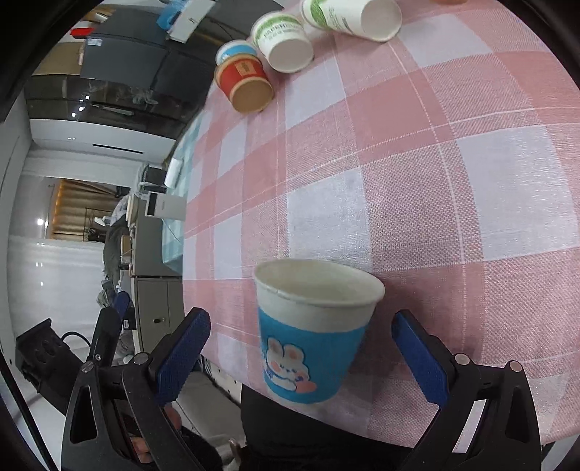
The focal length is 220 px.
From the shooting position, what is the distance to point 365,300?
95 millimetres

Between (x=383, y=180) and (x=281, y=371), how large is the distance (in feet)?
0.441

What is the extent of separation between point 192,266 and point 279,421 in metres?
0.281

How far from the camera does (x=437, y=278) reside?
4.38 inches

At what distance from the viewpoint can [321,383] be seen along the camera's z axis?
107 mm

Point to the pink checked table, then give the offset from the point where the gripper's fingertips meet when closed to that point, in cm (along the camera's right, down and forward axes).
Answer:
(417, 163), offset (7.4, -9.3, -0.8)

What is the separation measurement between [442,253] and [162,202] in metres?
0.648

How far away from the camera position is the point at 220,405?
36.24 inches

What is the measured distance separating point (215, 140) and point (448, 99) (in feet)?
1.195

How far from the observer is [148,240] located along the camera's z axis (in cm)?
92.3

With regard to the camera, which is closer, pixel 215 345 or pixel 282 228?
pixel 282 228

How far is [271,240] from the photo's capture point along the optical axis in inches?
8.34

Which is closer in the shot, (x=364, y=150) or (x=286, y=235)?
(x=364, y=150)

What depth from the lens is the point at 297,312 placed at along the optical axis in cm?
9.2

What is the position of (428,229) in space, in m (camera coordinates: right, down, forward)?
(0.077, -0.013, 0.117)

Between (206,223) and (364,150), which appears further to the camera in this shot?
(206,223)

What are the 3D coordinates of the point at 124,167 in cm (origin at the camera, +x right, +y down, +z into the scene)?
(-243.5, -116.2, 221.8)

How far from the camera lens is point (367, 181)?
14.7 centimetres
